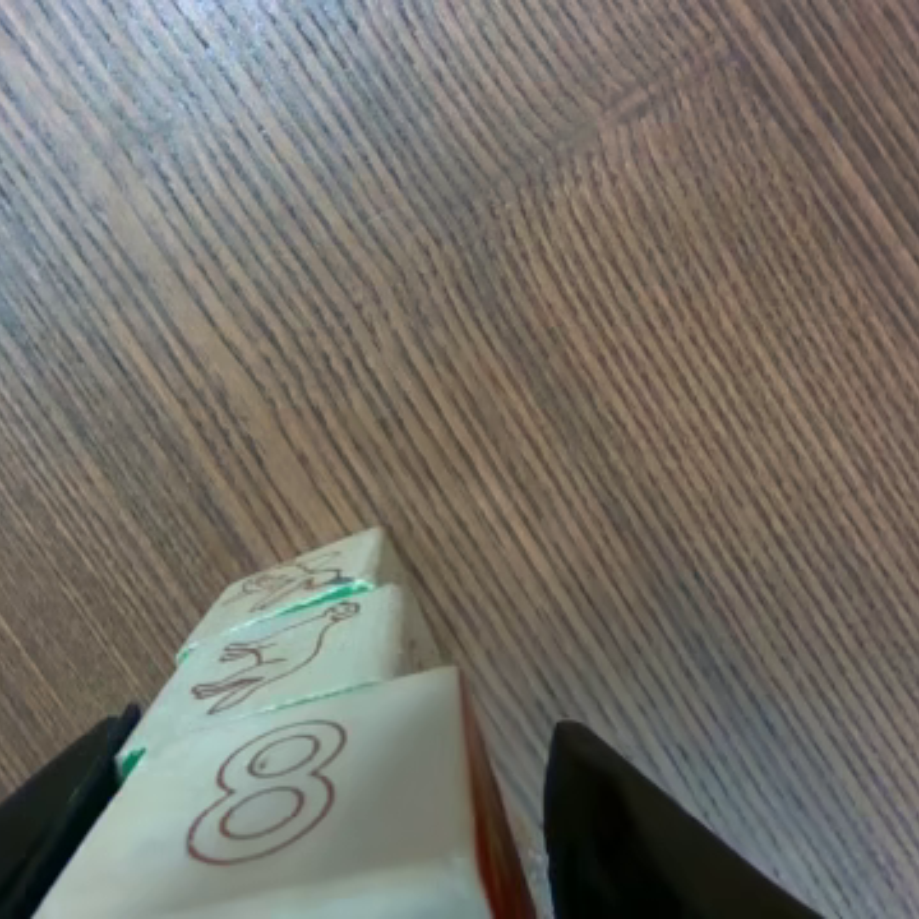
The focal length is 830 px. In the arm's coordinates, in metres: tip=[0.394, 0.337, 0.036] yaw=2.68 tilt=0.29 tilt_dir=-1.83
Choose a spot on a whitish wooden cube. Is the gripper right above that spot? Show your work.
Whitish wooden cube: at (315, 813)
Spot straight below the gripper: (361, 625)
Offset right in the image ≈ 0.000 m
Offset up in the image ≈ 0.017 m (measured in the arm's xy plane; from this camera angle, the point appears below the landing spot)
Image right, in the arm's axes = (cos(yaw), sin(yaw)) = (cos(2.68), sin(2.68)) = (-0.895, 0.445)
Image up, in the arm's axes = (-sin(yaw), cos(yaw)) = (-0.445, -0.895)
Move = offset right · image right + offset up · image up = 0.000 · (-0.895, 0.445) + 0.017 · (-0.445, -0.895) = (-0.008, -0.015) m
Goal = tip + move = (0.394, 0.337) + (-0.008, -0.015) = (0.386, 0.322) m
Length of the move = √((-0.008)² + (-0.015)²) = 0.017 m
Lined up (within 0.02 m)? 0.017 < 0.02, so yes
